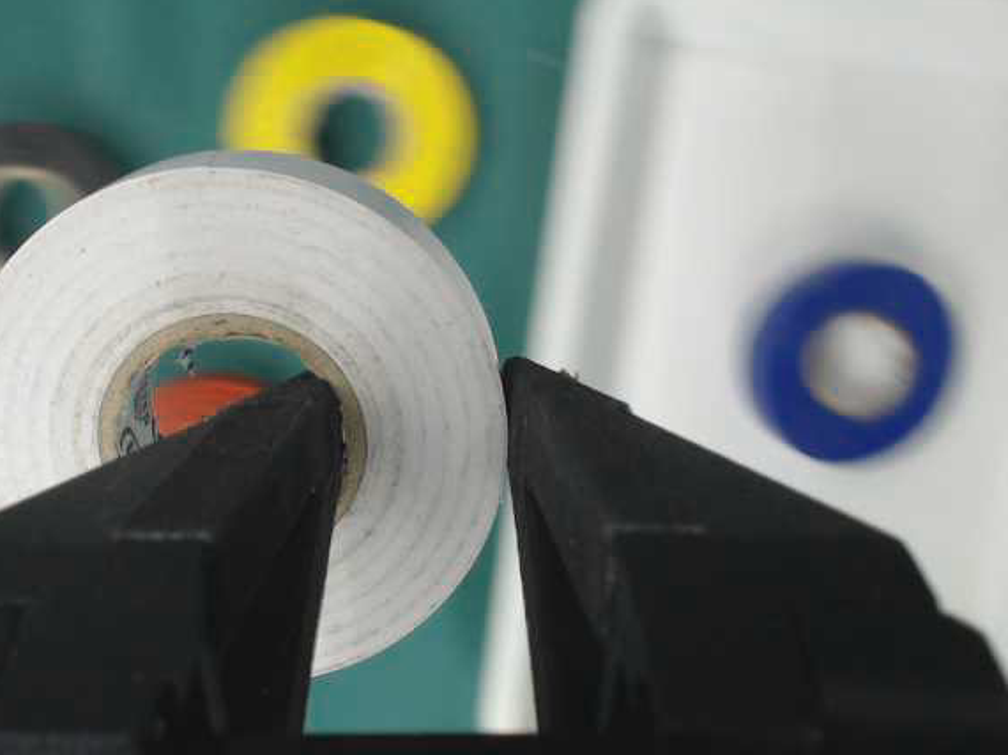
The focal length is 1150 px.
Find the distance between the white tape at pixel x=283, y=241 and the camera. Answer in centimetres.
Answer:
I'd estimate 13.5 centimetres.
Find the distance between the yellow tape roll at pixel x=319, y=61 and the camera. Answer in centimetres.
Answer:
I'd estimate 36.2 centimetres.
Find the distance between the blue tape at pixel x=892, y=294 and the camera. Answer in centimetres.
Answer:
I'd estimate 40.4 centimetres.
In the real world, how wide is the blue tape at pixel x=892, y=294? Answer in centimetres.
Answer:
Close to 7.1 centimetres.
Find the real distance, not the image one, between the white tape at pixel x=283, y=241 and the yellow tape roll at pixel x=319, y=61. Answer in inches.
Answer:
Straight line: 9.5 inches.
